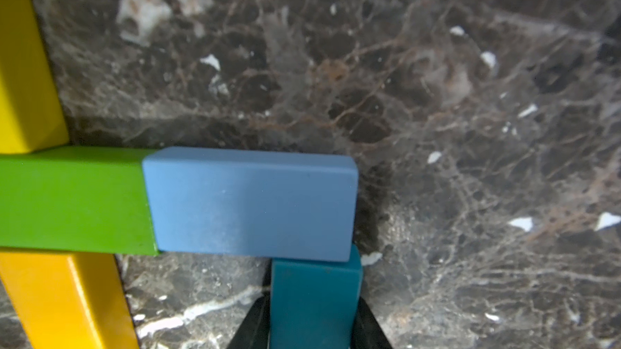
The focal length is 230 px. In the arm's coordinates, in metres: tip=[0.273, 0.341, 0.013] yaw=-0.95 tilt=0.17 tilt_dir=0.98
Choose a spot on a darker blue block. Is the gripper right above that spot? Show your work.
Darker blue block: pixel (312, 311)
Where the gripper would land: (308, 303)
Error right in the image ≈ 0.002 m
Error up in the image ≈ 0.011 m (measured in the arm's xy plane; from this camera angle, the point appears below the landing spot)
Image right, in the arm's axes = (cos(yaw), sin(yaw)) = (cos(-0.95), sin(-0.95)) = (0.582, -0.813)
Image up, in the arm's axes = (-sin(yaw), cos(yaw)) = (0.813, 0.582)
Move = error right × image right + error up × image up = 0.002 × (0.582, -0.813) + 0.011 × (0.813, 0.582) = (0.010, 0.005) m
New position = tip + move = (0.273, 0.341) + (0.010, 0.005) = (0.283, 0.346) m
Distance to move = √(0.010² + 0.005²) = 0.011 m
Lined up (within 0.02 m)? 0.011 < 0.02, so yes
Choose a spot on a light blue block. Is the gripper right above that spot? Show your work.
Light blue block: pixel (251, 205)
Where the gripper would land: (308, 303)
Error right in the image ≈ -0.016 m
Error up in the image ≈ 0.047 m
Image right, in the arm's axes = (cos(yaw), sin(yaw)) = (cos(-0.95), sin(-0.95)) = (0.582, -0.813)
Image up, in the arm's axes = (-sin(yaw), cos(yaw)) = (0.813, 0.582)
Move = error right × image right + error up × image up = -0.016 × (0.582, -0.813) + 0.047 × (0.813, 0.582) = (0.029, 0.040) m
New position = tip + move = (0.273, 0.341) + (0.029, 0.040) = (0.302, 0.381) m
Distance to move = √(0.029² + 0.040²) = 0.049 m
Lined up (within 0.02 m)? 0.049 ≥ 0.02, so no
